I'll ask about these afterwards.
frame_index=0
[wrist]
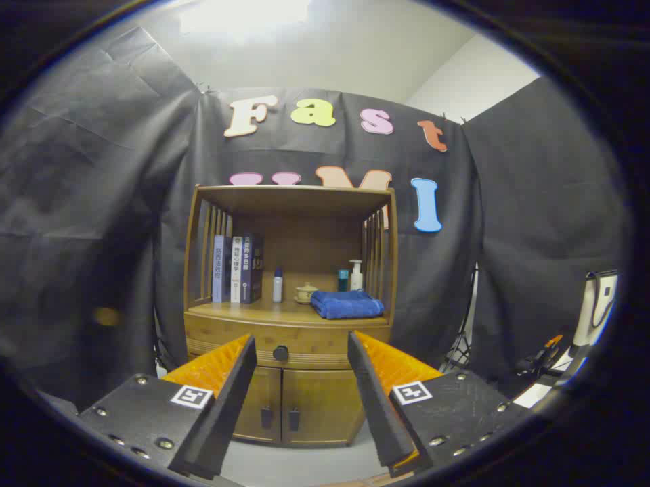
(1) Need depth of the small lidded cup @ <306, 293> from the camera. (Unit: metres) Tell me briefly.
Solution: Close to 0.762 m.
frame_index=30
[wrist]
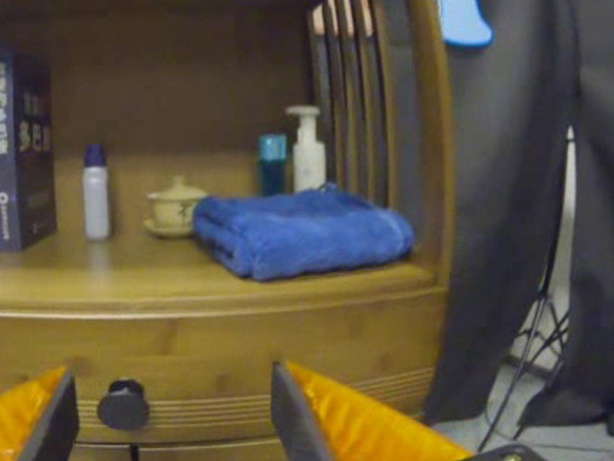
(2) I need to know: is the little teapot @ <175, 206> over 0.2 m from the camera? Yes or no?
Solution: yes
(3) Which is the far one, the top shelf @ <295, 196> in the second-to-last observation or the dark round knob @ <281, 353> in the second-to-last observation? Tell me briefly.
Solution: The top shelf, by depth.
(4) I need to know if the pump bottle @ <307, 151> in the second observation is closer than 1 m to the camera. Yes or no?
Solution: yes
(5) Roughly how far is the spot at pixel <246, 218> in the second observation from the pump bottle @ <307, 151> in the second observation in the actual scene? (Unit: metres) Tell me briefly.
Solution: roughly 0.252 m
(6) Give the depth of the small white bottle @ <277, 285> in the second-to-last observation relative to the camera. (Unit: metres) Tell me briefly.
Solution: Depth: 0.779 m.
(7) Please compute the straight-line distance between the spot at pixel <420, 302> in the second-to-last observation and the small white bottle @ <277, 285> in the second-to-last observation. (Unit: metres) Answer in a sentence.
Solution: The distance is about 0.683 m.
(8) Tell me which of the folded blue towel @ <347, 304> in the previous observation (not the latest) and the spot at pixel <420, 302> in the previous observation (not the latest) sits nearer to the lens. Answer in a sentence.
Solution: The folded blue towel @ <347, 304> in the previous observation (not the latest) is nearer the lens.
